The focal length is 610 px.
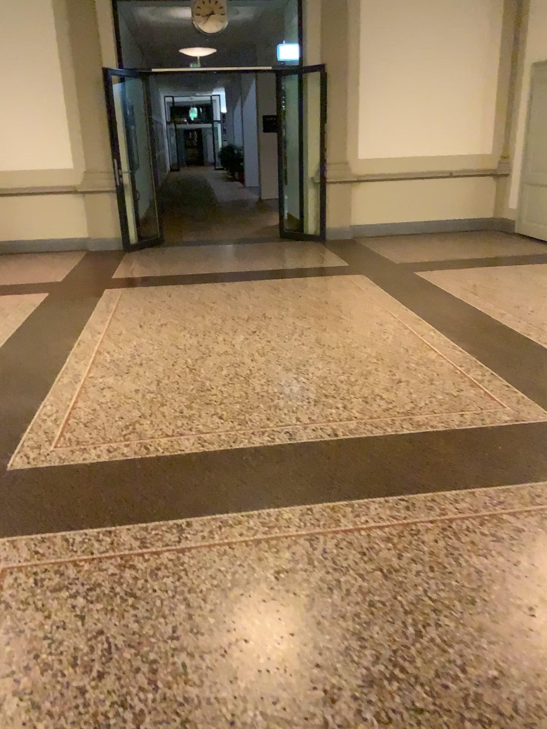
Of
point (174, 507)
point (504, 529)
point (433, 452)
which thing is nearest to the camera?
point (504, 529)

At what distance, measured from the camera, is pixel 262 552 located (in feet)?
7.17

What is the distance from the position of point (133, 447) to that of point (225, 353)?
136 centimetres

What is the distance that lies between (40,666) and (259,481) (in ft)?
3.76

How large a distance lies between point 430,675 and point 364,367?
7.71 ft

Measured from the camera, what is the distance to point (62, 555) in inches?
86.7

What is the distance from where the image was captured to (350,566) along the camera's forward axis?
2.10 meters

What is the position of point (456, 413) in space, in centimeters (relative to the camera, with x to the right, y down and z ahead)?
(97, 30, 322)

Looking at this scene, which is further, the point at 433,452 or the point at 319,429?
the point at 319,429

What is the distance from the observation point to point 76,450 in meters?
2.95

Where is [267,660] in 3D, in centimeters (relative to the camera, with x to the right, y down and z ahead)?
(-1, 87, 174)

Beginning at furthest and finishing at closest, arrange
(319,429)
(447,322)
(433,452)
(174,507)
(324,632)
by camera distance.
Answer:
(447,322) > (319,429) > (433,452) > (174,507) > (324,632)

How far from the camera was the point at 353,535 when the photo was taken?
226 cm

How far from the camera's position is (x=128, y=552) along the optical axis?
220cm

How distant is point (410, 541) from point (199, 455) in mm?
1098

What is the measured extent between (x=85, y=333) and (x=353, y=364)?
6.96ft

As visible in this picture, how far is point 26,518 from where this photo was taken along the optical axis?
242 centimetres

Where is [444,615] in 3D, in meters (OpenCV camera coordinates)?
(0.53, 0.80, 1.88)

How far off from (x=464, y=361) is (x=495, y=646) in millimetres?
2374

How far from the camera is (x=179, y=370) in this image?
12.9ft

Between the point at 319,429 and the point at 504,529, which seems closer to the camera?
the point at 504,529

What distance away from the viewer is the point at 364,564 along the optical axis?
2.12 metres

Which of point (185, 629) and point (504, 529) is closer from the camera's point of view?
point (185, 629)
